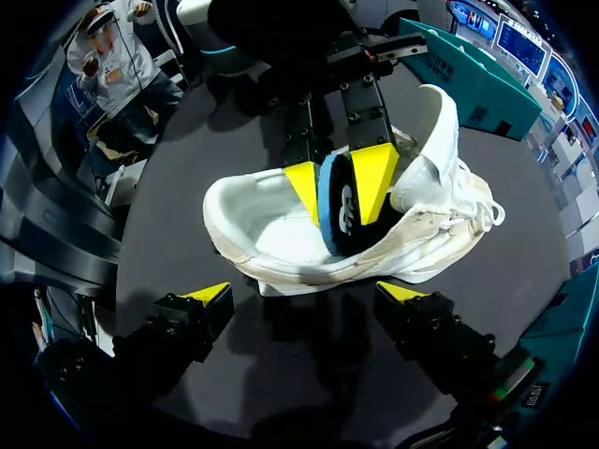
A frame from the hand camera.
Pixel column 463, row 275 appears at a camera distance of 169 millimeters.
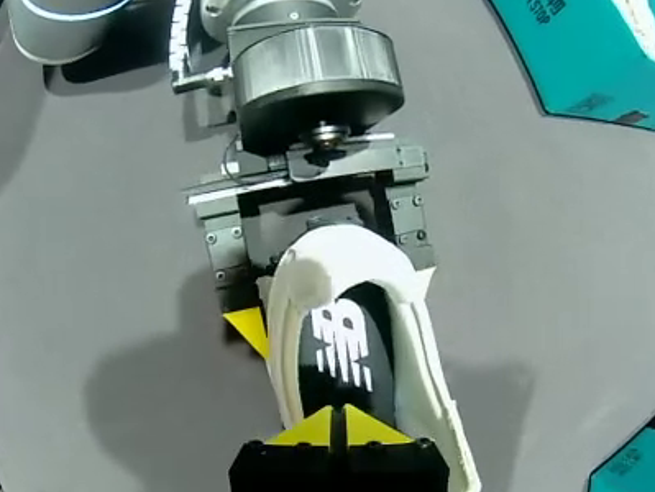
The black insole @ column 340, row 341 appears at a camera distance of 187 millimeters.
